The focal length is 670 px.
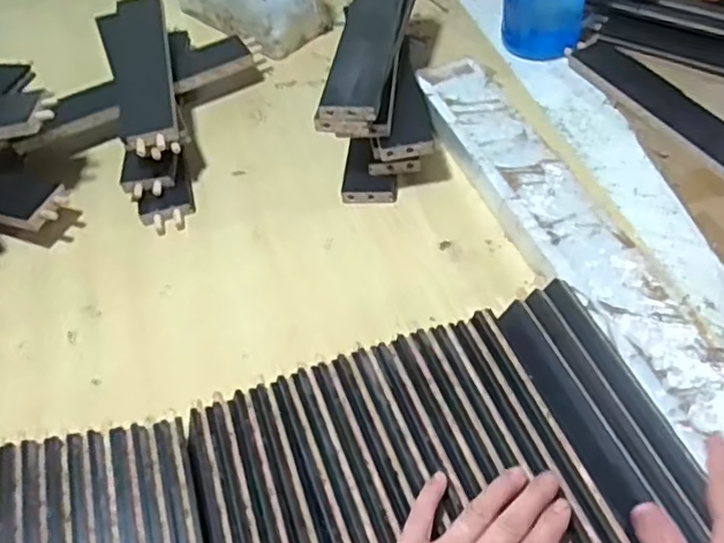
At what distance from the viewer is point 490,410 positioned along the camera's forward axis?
0.477m

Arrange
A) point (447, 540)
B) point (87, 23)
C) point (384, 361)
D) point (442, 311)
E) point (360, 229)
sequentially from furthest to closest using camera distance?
point (87, 23) > point (360, 229) > point (442, 311) > point (384, 361) > point (447, 540)

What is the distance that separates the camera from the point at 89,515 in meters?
0.473

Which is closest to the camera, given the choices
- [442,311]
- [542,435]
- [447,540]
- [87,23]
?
[447,540]

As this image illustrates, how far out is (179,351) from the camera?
0.618m

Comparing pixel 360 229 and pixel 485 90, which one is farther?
pixel 485 90

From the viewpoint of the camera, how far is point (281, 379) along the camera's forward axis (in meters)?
0.523

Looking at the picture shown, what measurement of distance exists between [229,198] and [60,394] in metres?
0.262

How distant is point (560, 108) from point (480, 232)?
0.241 metres

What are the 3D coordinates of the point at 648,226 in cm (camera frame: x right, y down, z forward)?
(29.2, -4.6, 66.0)

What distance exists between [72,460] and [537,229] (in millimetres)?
426

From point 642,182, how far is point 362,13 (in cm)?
35.3

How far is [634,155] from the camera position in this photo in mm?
727

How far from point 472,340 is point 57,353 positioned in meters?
0.385

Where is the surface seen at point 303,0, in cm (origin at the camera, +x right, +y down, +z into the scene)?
(-7.2, -34.6, 88.8)

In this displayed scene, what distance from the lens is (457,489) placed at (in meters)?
0.440

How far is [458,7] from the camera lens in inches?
37.52

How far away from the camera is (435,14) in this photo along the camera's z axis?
3.070 ft

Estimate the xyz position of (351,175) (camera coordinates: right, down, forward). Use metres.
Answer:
(-0.010, -0.101, 0.723)

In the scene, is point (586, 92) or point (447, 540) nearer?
point (447, 540)

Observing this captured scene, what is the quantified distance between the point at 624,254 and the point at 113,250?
0.509 metres

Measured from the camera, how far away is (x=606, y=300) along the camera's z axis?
54.4 cm

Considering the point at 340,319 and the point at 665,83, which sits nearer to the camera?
the point at 340,319
